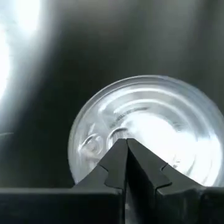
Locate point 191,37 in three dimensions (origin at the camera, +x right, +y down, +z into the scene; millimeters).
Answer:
(69, -64, 175)

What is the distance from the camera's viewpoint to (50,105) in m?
0.170

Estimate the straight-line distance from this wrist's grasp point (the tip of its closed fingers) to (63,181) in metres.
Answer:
0.060

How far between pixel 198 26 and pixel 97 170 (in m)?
0.168

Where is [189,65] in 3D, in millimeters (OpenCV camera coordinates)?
(62, -37, 162)

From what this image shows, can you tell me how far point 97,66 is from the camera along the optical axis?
0.585ft

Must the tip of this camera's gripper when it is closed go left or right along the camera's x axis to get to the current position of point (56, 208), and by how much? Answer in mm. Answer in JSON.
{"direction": "left", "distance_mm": 18}

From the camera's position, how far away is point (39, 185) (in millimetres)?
142

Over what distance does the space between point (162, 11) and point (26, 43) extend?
5.56 inches

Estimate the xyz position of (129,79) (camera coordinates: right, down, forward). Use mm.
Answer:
(14, -27, 165)

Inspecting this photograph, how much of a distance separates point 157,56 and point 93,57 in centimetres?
5.7

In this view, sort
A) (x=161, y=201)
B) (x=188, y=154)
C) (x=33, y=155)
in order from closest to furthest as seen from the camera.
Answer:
(x=161, y=201) → (x=188, y=154) → (x=33, y=155)

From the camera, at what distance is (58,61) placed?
0.624ft

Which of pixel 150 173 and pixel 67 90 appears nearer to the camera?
pixel 150 173

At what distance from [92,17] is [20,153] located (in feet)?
0.496

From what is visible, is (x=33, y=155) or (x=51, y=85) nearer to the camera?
(x=33, y=155)

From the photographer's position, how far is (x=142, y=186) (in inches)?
2.85

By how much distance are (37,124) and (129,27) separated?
0.407ft

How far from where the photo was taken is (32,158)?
153 millimetres

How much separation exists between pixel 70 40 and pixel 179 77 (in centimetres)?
11.2

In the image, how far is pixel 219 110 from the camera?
0.141m

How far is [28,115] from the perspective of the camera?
17.0 cm

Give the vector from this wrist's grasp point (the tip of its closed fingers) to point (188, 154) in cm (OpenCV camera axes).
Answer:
(4.2, 0.8, 2.3)

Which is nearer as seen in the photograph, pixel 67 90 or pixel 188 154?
pixel 188 154

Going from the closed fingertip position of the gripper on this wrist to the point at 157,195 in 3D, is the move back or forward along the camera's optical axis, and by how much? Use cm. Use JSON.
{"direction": "back", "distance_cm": 5.1}

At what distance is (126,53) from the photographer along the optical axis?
178 millimetres

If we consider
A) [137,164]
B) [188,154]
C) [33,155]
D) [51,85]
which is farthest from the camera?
[51,85]
